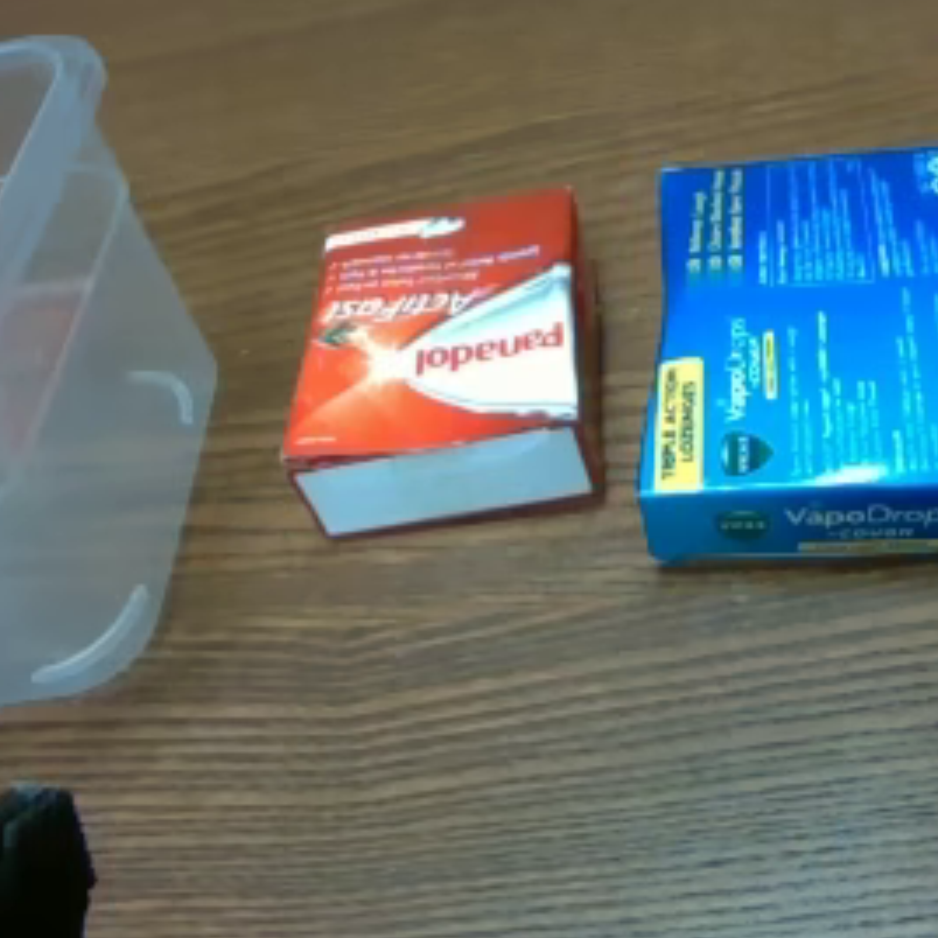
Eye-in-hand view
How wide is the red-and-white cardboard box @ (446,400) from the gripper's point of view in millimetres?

73 mm

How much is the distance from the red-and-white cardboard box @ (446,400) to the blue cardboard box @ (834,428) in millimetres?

90 mm

